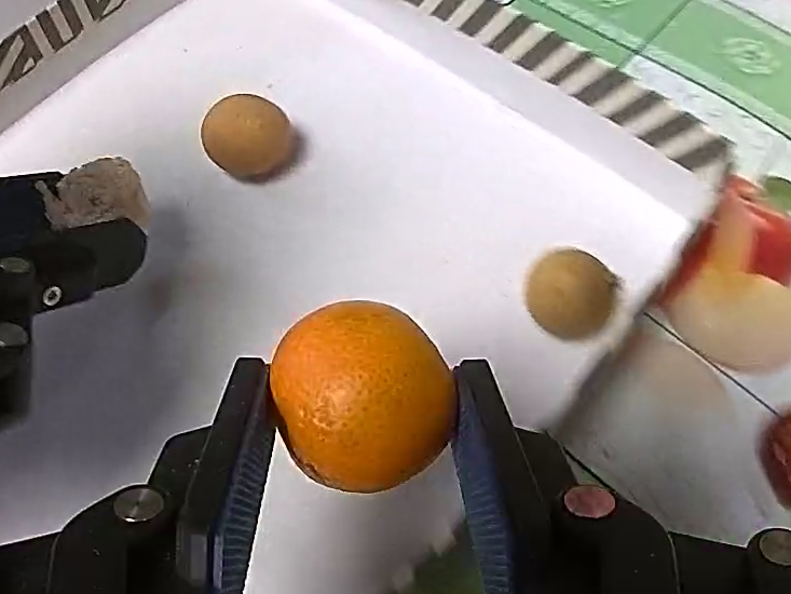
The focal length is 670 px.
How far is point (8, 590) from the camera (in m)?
0.06
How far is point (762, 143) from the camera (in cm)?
20.3
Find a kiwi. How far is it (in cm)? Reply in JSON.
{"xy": [570, 289], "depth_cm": 16.0}
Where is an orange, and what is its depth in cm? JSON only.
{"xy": [360, 387], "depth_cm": 10.2}
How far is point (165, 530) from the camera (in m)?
0.07
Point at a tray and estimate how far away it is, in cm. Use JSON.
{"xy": [468, 143], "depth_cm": 21.2}
